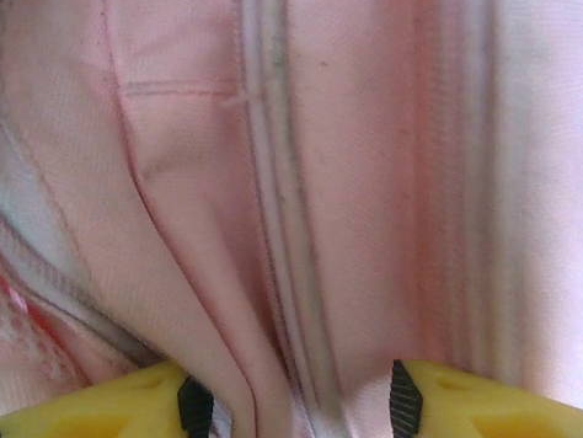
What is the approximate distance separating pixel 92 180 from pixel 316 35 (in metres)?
0.047

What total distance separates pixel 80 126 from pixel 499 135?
73 millimetres

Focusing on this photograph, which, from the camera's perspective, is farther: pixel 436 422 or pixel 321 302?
pixel 321 302

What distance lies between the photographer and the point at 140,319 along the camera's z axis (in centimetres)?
8.5

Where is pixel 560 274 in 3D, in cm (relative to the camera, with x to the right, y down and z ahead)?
(5.0, 1.0, 9.0)

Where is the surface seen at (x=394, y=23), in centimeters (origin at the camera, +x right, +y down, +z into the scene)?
(1.8, -3.4, 8.5)

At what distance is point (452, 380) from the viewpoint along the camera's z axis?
8.1 cm

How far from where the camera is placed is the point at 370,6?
0.084m

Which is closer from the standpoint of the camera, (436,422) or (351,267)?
(436,422)

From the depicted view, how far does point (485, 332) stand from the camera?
0.306ft

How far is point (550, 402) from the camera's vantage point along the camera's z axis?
7.3 centimetres

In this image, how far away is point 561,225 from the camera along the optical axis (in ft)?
0.289

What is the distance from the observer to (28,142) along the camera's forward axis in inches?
3.30

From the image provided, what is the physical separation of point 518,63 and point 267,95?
0.140ft

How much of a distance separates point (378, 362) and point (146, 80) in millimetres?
70

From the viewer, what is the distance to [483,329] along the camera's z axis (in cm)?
9.3

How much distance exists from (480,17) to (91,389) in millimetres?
86

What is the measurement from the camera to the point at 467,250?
0.092 meters

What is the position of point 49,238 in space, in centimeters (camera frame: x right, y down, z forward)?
(-4.2, 0.3, 8.4)

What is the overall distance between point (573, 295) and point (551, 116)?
0.035 meters
